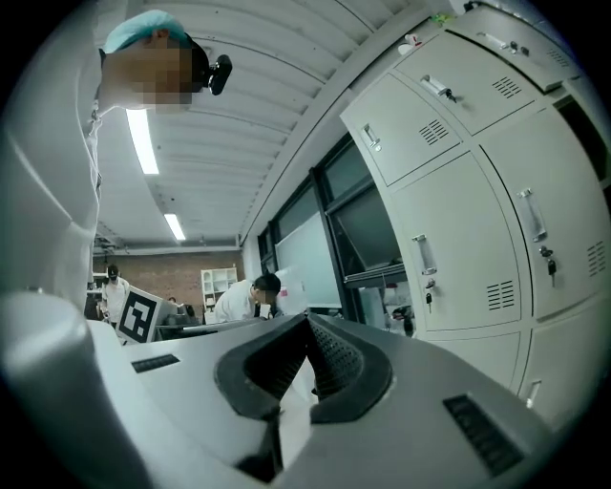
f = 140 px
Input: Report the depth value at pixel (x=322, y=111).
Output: 1.14 meters
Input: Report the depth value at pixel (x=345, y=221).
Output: 1.51 meters
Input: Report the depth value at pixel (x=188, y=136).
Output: 1.13 meters
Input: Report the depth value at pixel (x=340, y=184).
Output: 1.59 meters
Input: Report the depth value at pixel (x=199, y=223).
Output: 2.87 meters
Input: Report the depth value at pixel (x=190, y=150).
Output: 1.30 meters
